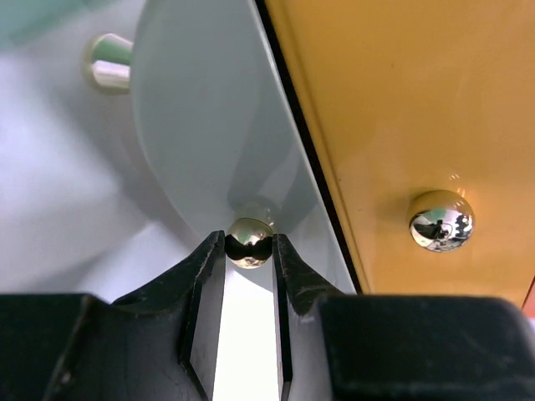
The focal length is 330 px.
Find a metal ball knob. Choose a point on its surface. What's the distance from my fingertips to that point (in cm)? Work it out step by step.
Where the fingertips would meet: pixel (249, 240), depth ≈ 14.9 cm
Metal ball knob: pixel (440, 215), depth ≈ 11.9 cm
Ahead = object depth - fingertip depth = 11.9 - 14.9 = -3.0 cm
Right of the fingertips ≈ 7.1 cm
Down from the fingertips ≈ -1.3 cm
Straight-line distance = √(ahead² + right² + down²) = √((-3.0)² + 7.1² + (-1.3)²) = 7.8 cm
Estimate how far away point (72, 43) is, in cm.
13.8
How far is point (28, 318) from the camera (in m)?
0.033
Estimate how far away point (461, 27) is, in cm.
8.8
